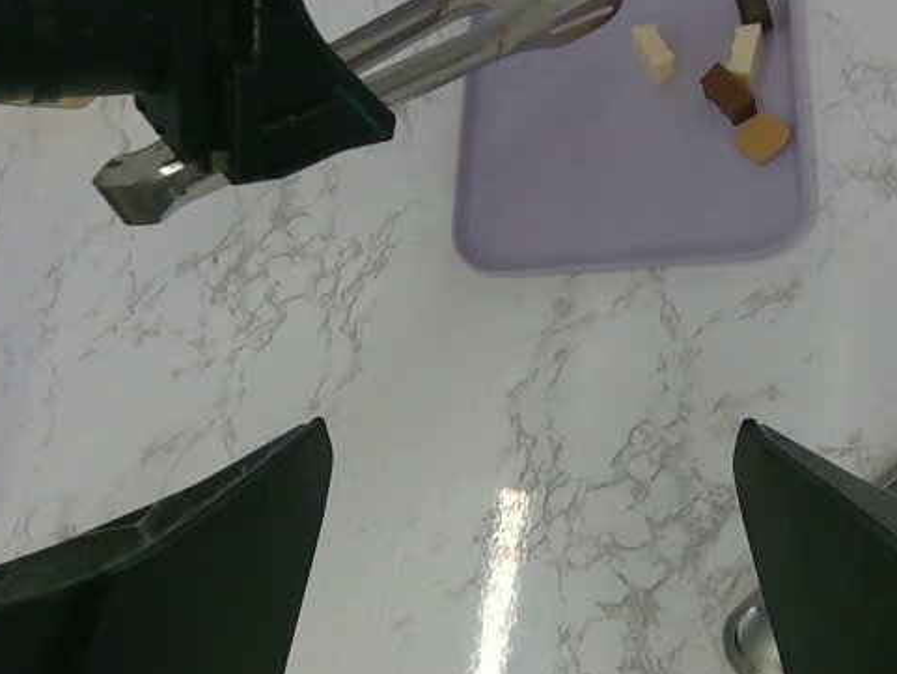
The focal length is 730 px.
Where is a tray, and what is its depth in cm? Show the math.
Pixel: (592, 168)
Opposite edges: (469, 82), (806, 82)
Size in the image = 806 - 469 = 337 px
Real size: about 22.8 cm
Distance from the camera = focal length * real size / size in the image = 730 * 22.8 / 337 = 49.4 cm
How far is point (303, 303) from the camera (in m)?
0.516
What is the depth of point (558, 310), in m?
0.457
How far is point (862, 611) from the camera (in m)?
0.090
